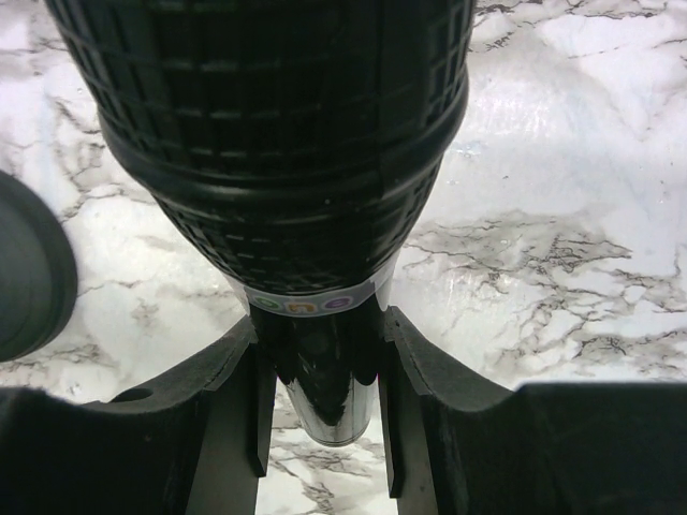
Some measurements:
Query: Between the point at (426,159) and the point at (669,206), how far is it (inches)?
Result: 7.9 inches
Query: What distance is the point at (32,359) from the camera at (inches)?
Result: 9.5 inches
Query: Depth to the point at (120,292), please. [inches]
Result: 8.9 inches
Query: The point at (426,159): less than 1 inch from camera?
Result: Nope
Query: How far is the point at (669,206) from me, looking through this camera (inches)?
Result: 7.9 inches
